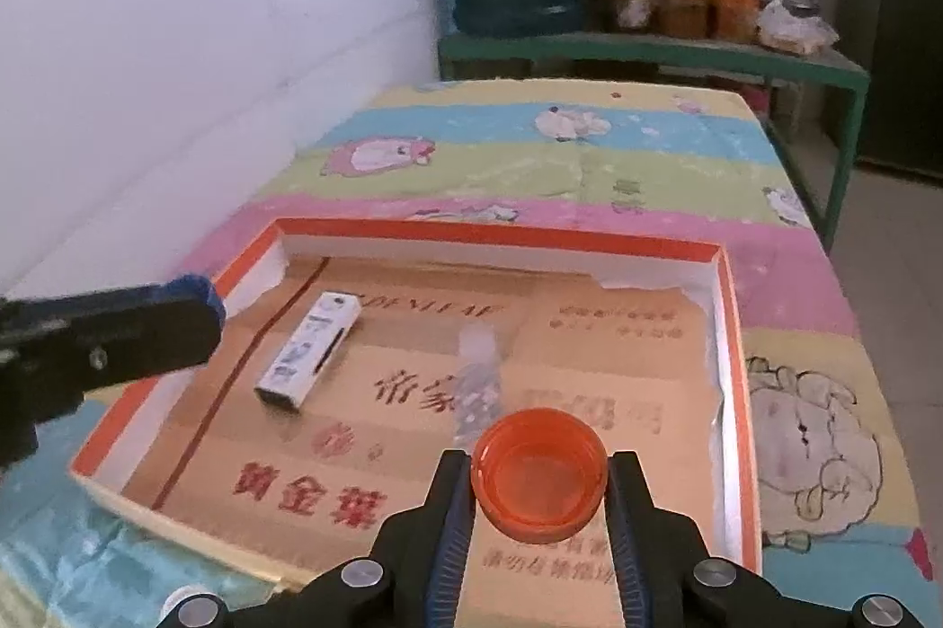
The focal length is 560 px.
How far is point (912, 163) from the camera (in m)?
1.69
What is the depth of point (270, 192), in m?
0.46
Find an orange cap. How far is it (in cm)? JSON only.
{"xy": [538, 474], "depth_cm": 12.0}
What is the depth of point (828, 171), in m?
1.71
